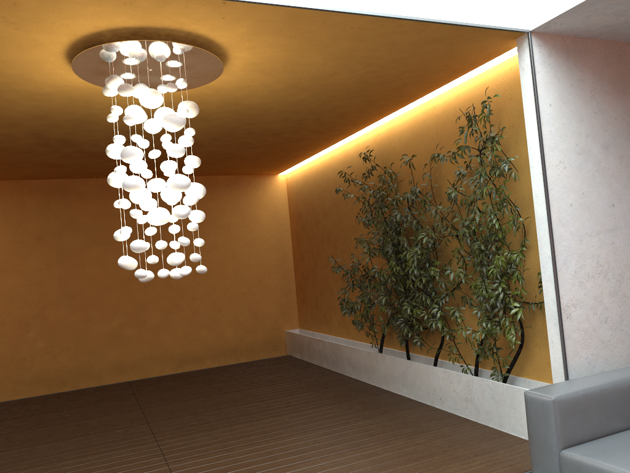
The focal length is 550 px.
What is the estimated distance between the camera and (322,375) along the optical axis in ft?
23.4

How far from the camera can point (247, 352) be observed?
8.72 metres

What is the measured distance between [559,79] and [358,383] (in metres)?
4.04

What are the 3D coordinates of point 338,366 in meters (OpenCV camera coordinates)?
(0.30, 1.71, 7.20)

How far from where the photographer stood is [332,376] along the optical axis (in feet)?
23.0

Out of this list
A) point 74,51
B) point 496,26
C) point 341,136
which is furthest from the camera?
point 341,136

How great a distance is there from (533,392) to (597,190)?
1.75 m

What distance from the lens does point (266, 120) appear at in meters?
5.64

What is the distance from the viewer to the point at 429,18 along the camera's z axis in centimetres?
353

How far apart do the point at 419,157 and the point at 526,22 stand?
1.93 m

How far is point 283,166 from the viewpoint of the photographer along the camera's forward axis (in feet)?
27.7

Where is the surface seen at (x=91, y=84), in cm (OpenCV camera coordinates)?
(-170, -115, 414)

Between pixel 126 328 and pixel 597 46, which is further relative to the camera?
pixel 126 328

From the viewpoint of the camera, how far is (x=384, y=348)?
6.51 meters

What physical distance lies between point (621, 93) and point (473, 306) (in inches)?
81.5

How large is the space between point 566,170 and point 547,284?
83 centimetres

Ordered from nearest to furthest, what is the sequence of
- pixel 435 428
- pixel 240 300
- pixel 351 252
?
pixel 435 428
pixel 351 252
pixel 240 300

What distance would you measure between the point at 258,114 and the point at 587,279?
3.29 meters

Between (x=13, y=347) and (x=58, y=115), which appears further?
(x=13, y=347)

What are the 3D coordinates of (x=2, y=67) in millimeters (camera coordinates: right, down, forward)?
(-2108, -1138, 3676)

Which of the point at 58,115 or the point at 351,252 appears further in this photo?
the point at 351,252

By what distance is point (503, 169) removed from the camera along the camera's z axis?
431cm

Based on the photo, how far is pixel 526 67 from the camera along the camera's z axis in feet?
12.9
